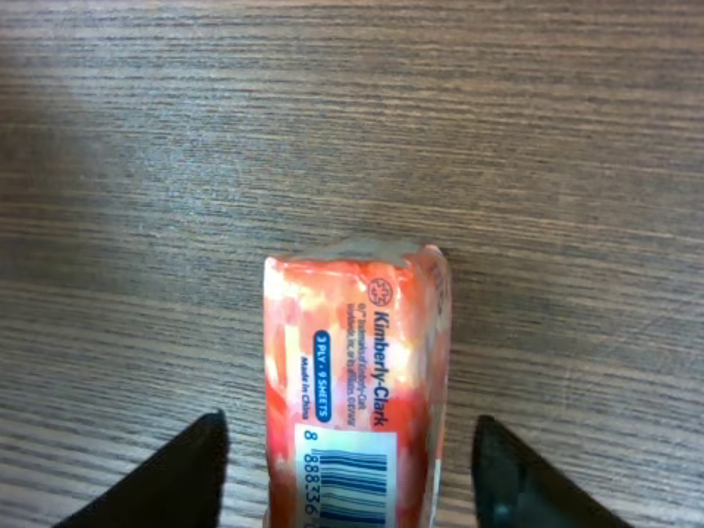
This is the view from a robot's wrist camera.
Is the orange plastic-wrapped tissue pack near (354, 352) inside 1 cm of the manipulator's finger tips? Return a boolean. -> False
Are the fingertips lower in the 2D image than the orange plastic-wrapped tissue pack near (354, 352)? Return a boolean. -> True
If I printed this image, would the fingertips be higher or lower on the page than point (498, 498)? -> Higher
